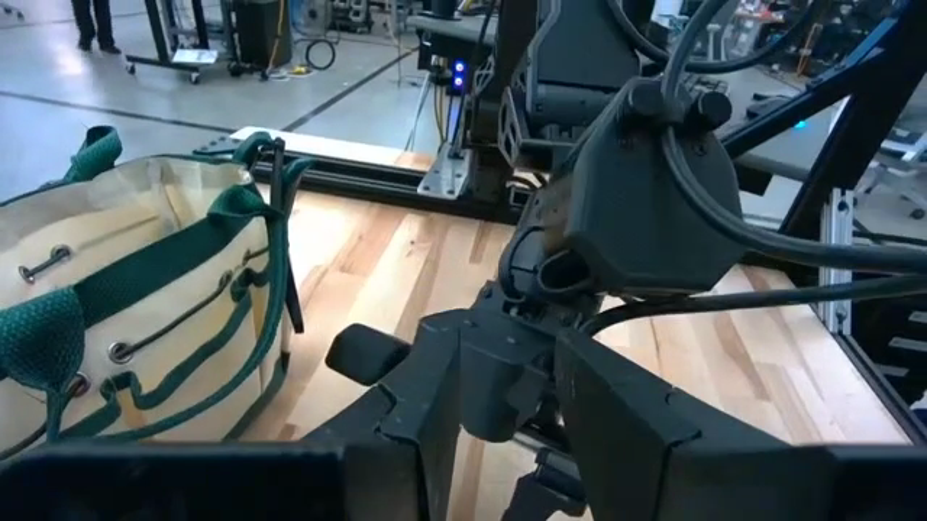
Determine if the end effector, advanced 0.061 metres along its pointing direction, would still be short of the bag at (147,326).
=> yes
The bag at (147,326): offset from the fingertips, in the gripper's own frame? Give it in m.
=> You'd move 0.149 metres left, 0.038 metres down and 0.082 metres forward.
